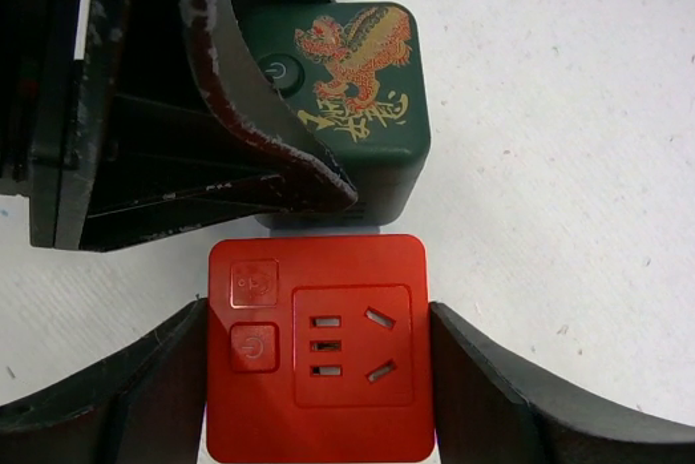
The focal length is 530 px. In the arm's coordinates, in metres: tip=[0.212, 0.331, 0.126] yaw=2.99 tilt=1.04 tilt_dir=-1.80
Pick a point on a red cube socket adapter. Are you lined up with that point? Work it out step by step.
Red cube socket adapter: pixel (320, 363)
Where the gripper would land if lowered straight down: (319, 315)
Offset right in the image ≈ -0.001 m
Offset up in the image ≈ -0.012 m
Image right, in the arm's axes = (cos(yaw), sin(yaw)) = (cos(2.99), sin(2.99)) = (-0.989, 0.151)
Image up, in the arm's axes = (-sin(yaw), cos(yaw)) = (-0.151, -0.989)
Move = offset right · image right + offset up · image up = -0.001 · (-0.989, 0.151) + (-0.012) · (-0.151, -0.989) = (0.003, 0.012) m
Target = tip + move = (0.212, 0.331) + (0.003, 0.012) = (0.215, 0.343) m
Distance to move = √(0.003² + 0.012²) = 0.012 m
Lined up (within 0.02 m)? 0.012 < 0.02, so yes
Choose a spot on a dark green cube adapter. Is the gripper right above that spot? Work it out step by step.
Dark green cube adapter: pixel (342, 61)
Where the gripper would land if lowered straight down: (319, 315)
Offset right in the image ≈ 0.005 m
Offset up in the image ≈ 0.073 m
Image right, in the arm's axes = (cos(yaw), sin(yaw)) = (cos(2.99), sin(2.99)) = (-0.989, 0.151)
Image up, in the arm's axes = (-sin(yaw), cos(yaw)) = (-0.151, -0.989)
Move = offset right · image right + offset up · image up = 0.005 · (-0.989, 0.151) + 0.073 · (-0.151, -0.989) = (-0.016, -0.071) m
Target = tip + move = (0.212, 0.331) + (-0.016, -0.071) = (0.196, 0.260) m
Distance to move = √((-0.016)² + (-0.071)²) = 0.073 m
Lined up (within 0.02 m)? 0.073 ≥ 0.02, so no
